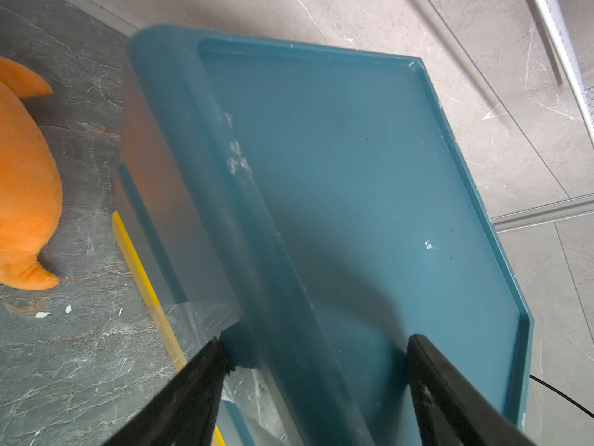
1. Tell me how far into the scene the surface at (427, 153) sits, measured from the camera. Use cm.
Approximately 14.7 centimetres
2. From this vantage point, how far off is the surface at (27, 398) in cm?
Approximately 19.3 centimetres
3. What distance separates the surface at (109, 240) from the surface at (427, 153) in cm?
Approximately 26.9 centimetres
4. Between the surface at (74, 324) and the surface at (24, 133), what's the distance in cm?
Approximately 13.7 centimetres
